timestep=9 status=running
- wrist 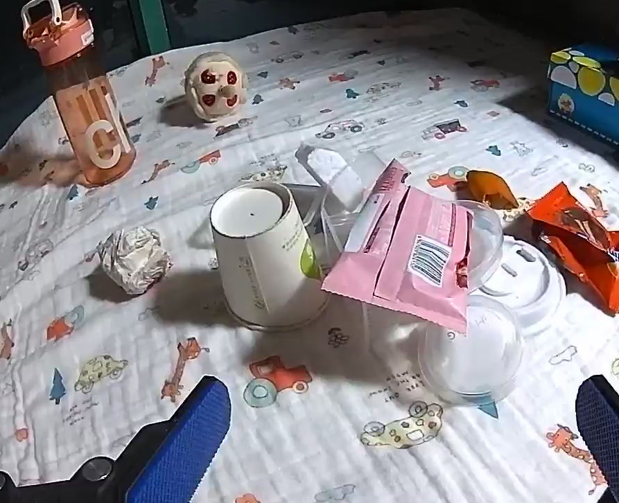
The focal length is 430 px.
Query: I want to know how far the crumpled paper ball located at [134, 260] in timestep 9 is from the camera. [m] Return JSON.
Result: {"estimate_m": 0.319}
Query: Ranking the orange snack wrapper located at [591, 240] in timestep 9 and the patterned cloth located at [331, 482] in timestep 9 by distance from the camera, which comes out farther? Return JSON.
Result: {"estimate": "orange snack wrapper"}
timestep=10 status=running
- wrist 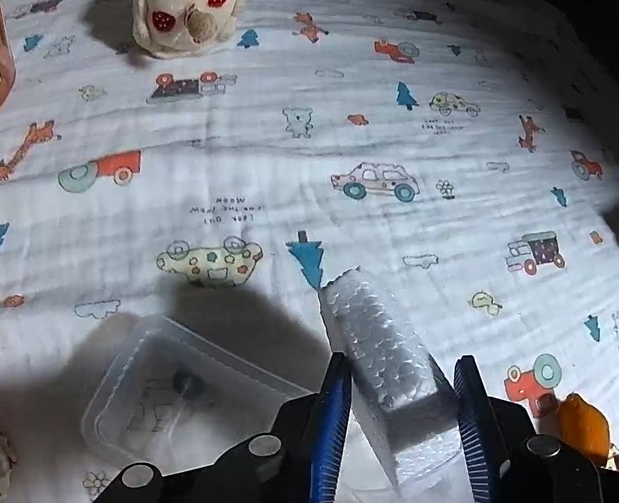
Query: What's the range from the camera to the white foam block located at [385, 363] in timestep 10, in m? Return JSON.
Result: {"estimate_m": 0.116}
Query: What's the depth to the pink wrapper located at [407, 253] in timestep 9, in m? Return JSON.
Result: {"estimate_m": 0.234}
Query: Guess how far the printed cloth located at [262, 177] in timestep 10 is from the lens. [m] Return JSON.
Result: {"estimate_m": 0.236}
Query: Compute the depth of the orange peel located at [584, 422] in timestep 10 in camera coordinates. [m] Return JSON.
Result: {"estimate_m": 0.178}
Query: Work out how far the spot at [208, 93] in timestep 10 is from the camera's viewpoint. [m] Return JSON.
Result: {"estimate_m": 0.260}
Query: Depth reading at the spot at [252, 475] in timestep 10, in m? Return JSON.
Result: {"estimate_m": 0.074}
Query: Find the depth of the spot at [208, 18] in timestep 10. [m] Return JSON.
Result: {"estimate_m": 0.235}
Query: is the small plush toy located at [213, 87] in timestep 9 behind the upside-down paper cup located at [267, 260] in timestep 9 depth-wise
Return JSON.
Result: {"estimate": true}
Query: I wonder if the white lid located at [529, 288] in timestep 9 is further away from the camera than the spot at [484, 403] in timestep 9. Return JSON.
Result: {"estimate": true}
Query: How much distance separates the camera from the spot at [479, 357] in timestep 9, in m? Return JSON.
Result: {"estimate_m": 0.235}
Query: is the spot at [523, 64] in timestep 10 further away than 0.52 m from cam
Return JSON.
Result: {"estimate": false}
